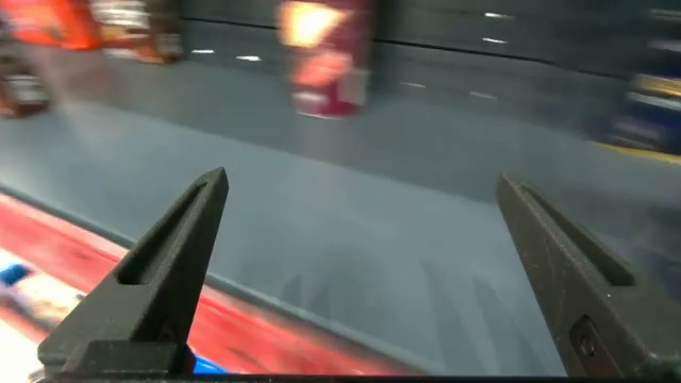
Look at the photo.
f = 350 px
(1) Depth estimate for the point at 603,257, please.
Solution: Around 8.3 centimeters.
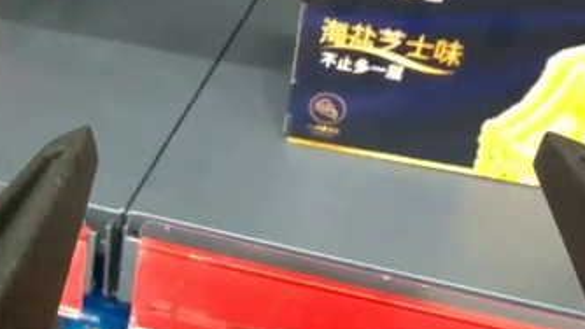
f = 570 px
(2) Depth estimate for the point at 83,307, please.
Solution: Around 23.5 centimeters.
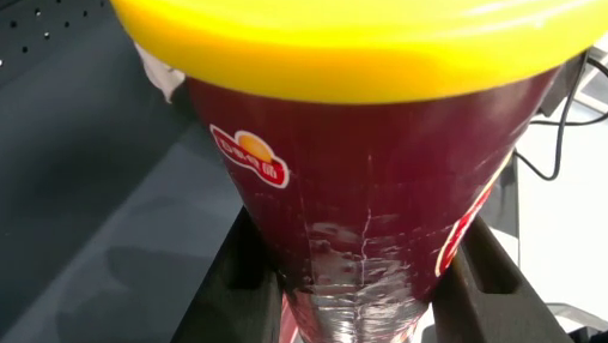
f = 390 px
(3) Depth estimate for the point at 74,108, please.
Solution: Around 34.9 centimeters.
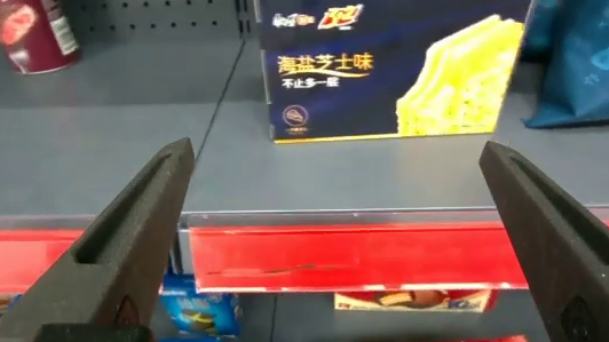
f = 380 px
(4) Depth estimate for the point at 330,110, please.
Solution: Around 25.3 centimeters.
